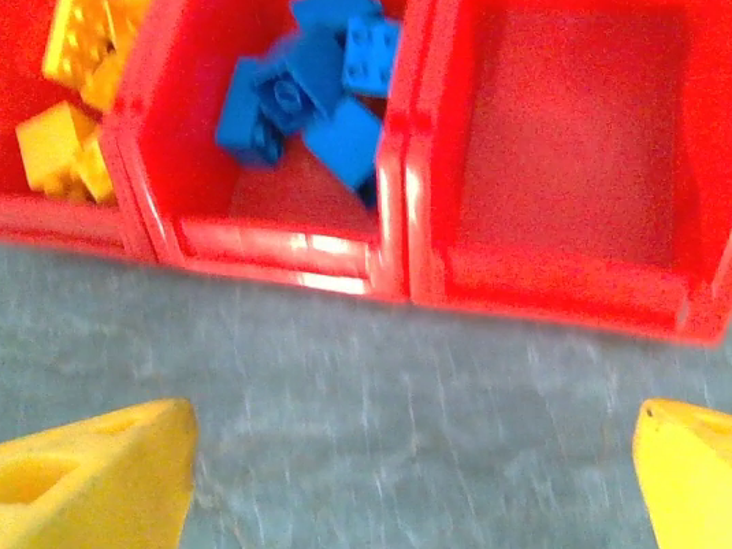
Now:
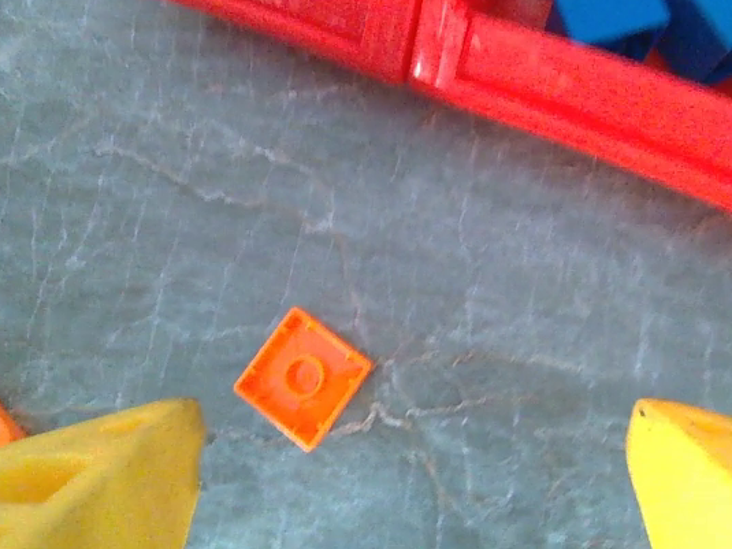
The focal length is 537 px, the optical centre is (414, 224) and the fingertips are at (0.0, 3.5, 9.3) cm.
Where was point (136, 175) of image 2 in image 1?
[17, 367]
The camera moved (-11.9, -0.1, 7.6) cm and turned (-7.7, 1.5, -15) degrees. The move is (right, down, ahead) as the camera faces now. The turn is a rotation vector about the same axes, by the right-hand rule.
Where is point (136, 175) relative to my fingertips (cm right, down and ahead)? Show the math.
Same point in image 1: (17, 367)
Lens distortion: small
With the camera's turn undone = (17, 367) rotated by (7.7, -1.5, 15) degrees = (-14, 186)
Disparity in x = -14 - 136 = -150 px
Pixels from centre = -14 - 414 = -428 px
Depth = (focal length · move right - pixels from centre · move ahead) / disparity = (537 · (-11.9) - (-428) · 7.6) / (-150) = (-6390.3 - (-3252.8)) / (-150) = -3137.5 / (-150) = 20.9 cm
Right of the camera = (x - centre x) · depth / focal length = (136 - 414) · 20.9 / 537 = -10.8 cm
Down from the camera = (y - centre y) · depth / focal length = (175 - 224) · 20.9 / 537 = -1.9 cm
Offset = (right, down, depth) - fingertips = (-10.8, -1.9, 20.9) - (0.0, 3.5, 9.3) = (-10.8, -5.4, 11.6) cm
Between the fingers? no
